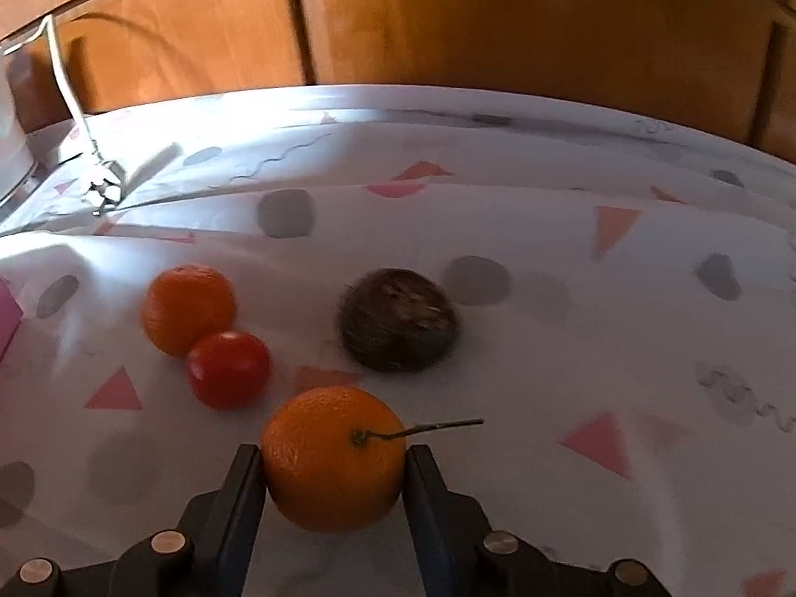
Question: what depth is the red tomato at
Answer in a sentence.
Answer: In camera coordinates, the red tomato has a depth of 5.9 inches.

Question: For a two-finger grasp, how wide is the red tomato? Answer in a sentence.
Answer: The estimated width of the red tomato is 1.1 inches.

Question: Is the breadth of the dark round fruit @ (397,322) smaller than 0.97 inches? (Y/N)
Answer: N

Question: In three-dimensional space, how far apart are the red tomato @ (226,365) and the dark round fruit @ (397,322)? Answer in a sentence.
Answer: The actual distance between the red tomato @ (226,365) and the dark round fruit @ (397,322) is close to 2.4 inches.

